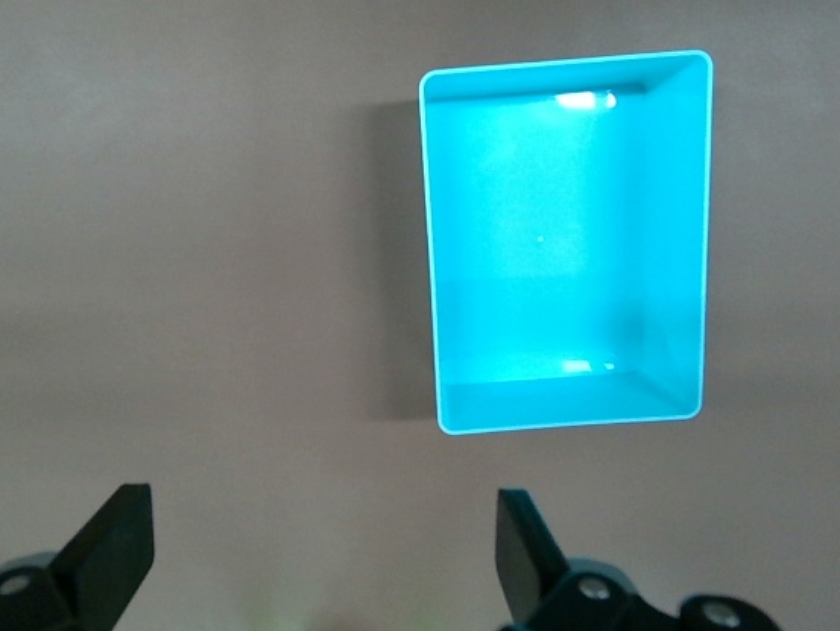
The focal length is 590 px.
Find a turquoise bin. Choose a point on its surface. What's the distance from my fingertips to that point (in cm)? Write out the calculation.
Where the fingertips would meet: pixel (329, 500), depth ~ 16.4 cm
Turquoise bin: pixel (568, 166), depth ~ 58.1 cm
Ahead = object depth - fingertip depth = 58.1 - 16.4 = 41.7 cm
Right of the fingertips ~ 21.0 cm
Down from the fingertips ~ -17.9 cm
Straight-line distance = sqrt(ahead**2 + right**2 + down**2) = sqrt(41.7**2 + 21.0**2 + (-17.9)**2) = 50.0 cm
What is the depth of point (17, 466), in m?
0.660
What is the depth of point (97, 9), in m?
0.570
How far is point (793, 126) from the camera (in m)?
0.574
